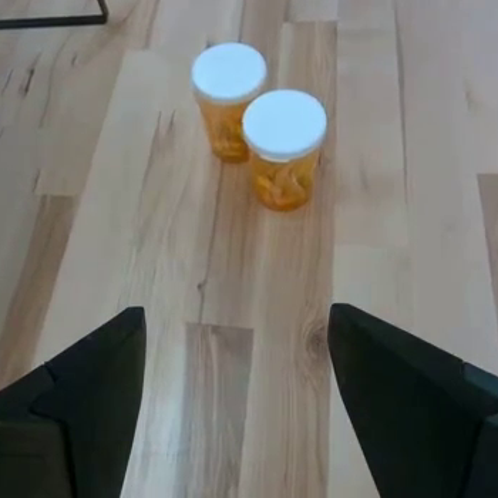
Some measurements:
To fit around the white cap at [228, 66], the fingers should spread four centimetres.
